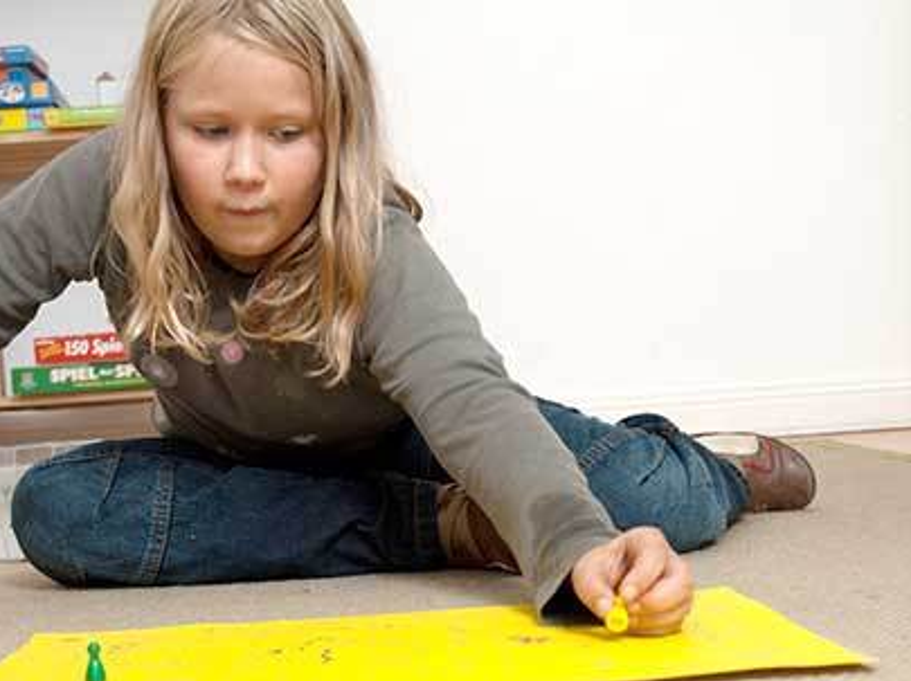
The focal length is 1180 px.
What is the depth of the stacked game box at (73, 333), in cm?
164.2
